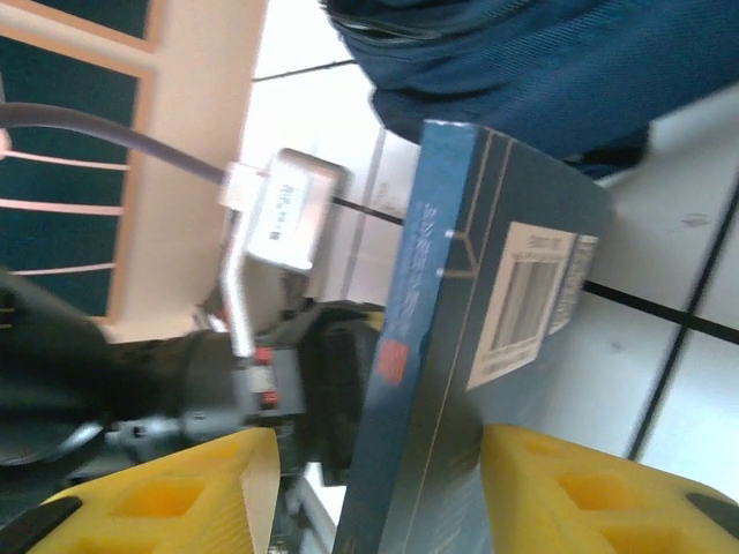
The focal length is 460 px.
Input: Which lies at a shorter distance from the camera: the spot at pixel <523, 472> or the spot at pixel <521, 104>? Format: JSON
Output: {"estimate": "spot at pixel <523, 472>"}
Input: Does the spot at pixel <318, 209> fall at a range of less than 3.4 inches from the camera? Format: JSON
Output: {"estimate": false}
Input: Does the spot at pixel <152, 344> fall at a range of less than 10 inches from the camera? Format: JSON
Output: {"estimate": true}
Input: what depth is the spot at pixel <566, 106> at
[inches] Format: JSON
Output: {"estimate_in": 5.5}
Input: Depth reading at the spot at pixel <296, 486>, in inches? Format: JSON
Output: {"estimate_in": 6.4}
Input: how far away is the spot at pixel <262, 423> from the camera in this shot
[inches] Format: JSON
Output: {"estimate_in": 6.0}
